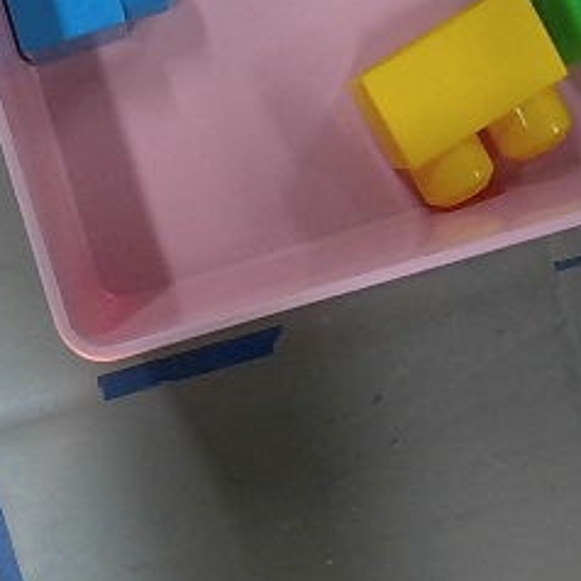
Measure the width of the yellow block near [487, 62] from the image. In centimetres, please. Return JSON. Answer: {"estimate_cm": 4}
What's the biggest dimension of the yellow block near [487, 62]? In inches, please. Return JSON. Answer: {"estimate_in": 3}
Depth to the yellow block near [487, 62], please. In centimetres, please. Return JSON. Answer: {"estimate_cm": 39}
